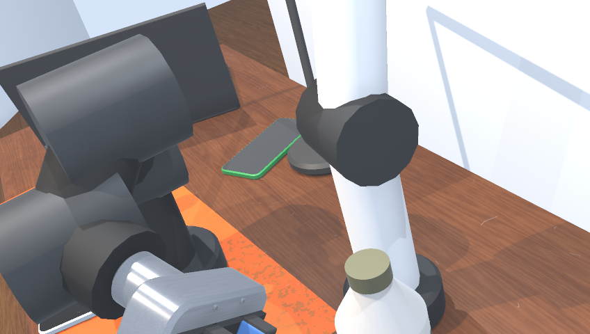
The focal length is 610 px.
From the phone near (264, 150) to the spot at pixel (52, 150) it is 17.4 inches.
The spot at pixel (190, 222) and the spot at pixel (30, 276) are 14.0 inches apart.
The segment joining the spot at pixel (587, 110) and the spot at pixel (206, 186) has a length of 19.7 inches.
